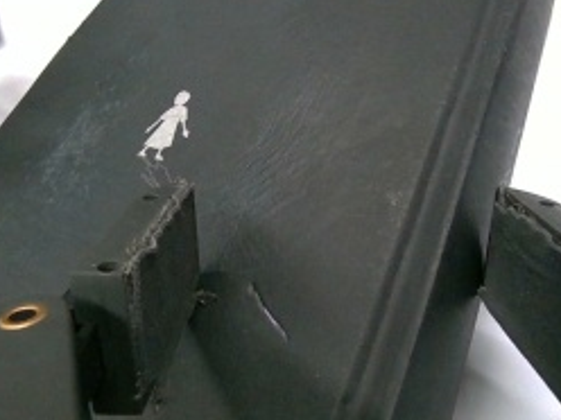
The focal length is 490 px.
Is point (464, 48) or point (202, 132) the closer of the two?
point (464, 48)

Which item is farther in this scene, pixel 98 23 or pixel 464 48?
pixel 98 23

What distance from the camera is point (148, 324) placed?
0.073 metres

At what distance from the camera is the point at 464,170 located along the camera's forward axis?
89 mm

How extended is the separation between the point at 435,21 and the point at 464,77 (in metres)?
0.025

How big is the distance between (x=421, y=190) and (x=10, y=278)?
9.8 cm

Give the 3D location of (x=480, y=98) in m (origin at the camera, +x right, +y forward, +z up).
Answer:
(0.040, 0.095, 0.022)

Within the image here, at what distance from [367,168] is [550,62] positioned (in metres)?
0.103

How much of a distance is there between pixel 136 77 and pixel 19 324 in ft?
0.352

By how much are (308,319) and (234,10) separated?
0.372 ft

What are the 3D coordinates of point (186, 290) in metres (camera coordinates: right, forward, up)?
(-0.016, 0.088, -0.014)

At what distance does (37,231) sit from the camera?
0.420 feet

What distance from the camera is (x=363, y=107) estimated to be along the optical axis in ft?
0.341

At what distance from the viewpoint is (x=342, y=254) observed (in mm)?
87

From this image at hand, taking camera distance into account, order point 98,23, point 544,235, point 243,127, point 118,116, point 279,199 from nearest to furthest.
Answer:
point 544,235
point 279,199
point 243,127
point 118,116
point 98,23

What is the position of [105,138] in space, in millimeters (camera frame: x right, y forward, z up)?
(-49, 141, 20)

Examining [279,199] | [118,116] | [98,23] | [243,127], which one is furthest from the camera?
[98,23]

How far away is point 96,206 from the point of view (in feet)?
0.405

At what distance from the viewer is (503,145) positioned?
0.102 m

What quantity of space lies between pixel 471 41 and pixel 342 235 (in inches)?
2.12

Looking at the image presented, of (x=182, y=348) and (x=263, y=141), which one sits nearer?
(x=182, y=348)

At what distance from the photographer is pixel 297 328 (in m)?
0.084

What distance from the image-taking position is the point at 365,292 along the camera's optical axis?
82 mm
